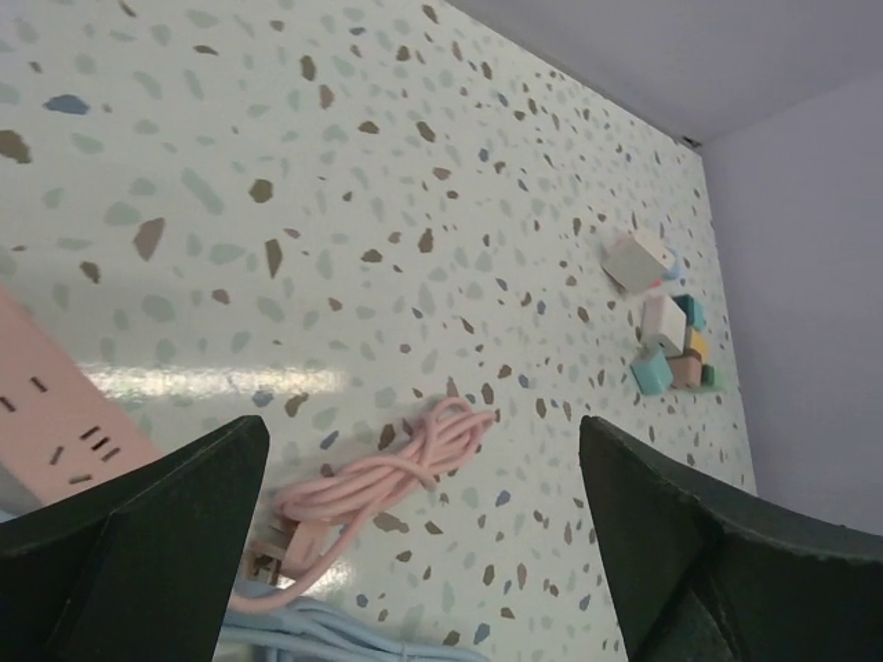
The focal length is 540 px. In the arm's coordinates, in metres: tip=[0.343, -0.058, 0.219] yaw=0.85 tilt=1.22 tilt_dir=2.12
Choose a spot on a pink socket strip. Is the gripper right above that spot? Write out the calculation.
Pink socket strip: at (369, 486)
Spot straight below the gripper: (196, 454)
Error right in the image ≈ 0.098 m
Error up in the image ≈ -0.016 m
Image right, in the arm's axes = (cos(yaw), sin(yaw)) = (cos(0.85), sin(0.85)) = (0.660, 0.751)
Image up, in the arm's axes = (-sin(yaw), cos(yaw)) = (-0.751, 0.660)
Move = error right × image right + error up × image up = 0.098 × (0.660, 0.751) + (-0.016) × (-0.751, 0.660) = (0.077, 0.063) m
Target = tip + move = (0.343, -0.058) + (0.077, 0.063) = (0.420, 0.005) m
Length of the move = √(0.077² + 0.063²) = 0.099 m
Lined up (within 0.02 m)? 0.099 ≥ 0.02, so no
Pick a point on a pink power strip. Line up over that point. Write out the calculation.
Pink power strip: at (69, 440)
Spot straight below the gripper: (196, 454)
Error right in the image ≈ -0.064 m
Error up in the image ≈ 0.002 m
Image right, in the arm's axes = (cos(yaw), sin(yaw)) = (cos(0.85), sin(0.85)) = (0.660, 0.751)
Image up, in the arm's axes = (-sin(yaw), cos(yaw)) = (-0.751, 0.660)
Move = error right × image right + error up × image up = -0.064 × (0.660, 0.751) + 0.002 × (-0.751, 0.660) = (-0.044, -0.047) m
Target = tip + move = (0.343, -0.058) + (-0.044, -0.047) = (0.299, -0.105) m
Length of the move = √((-0.044)² + (-0.047)²) = 0.064 m
Lined up before moving (within 0.02 m)? 0.064 ≥ 0.02, so no
